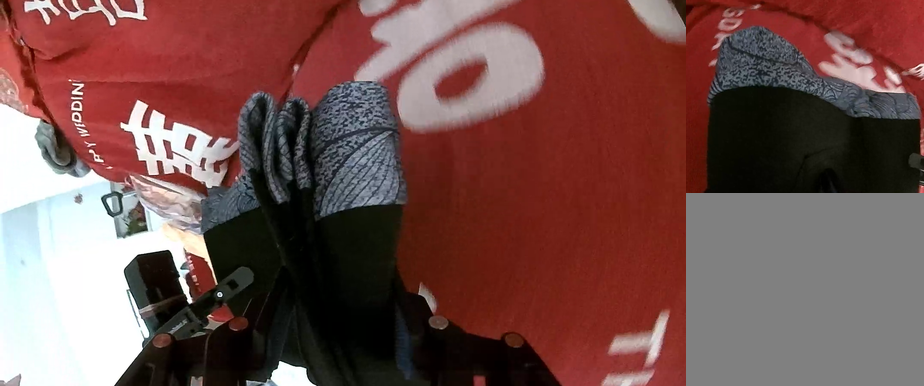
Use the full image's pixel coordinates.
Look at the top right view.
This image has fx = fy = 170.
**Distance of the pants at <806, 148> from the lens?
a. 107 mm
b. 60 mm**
a

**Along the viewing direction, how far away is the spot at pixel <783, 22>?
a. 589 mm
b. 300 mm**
b

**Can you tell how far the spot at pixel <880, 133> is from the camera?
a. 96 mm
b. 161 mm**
b

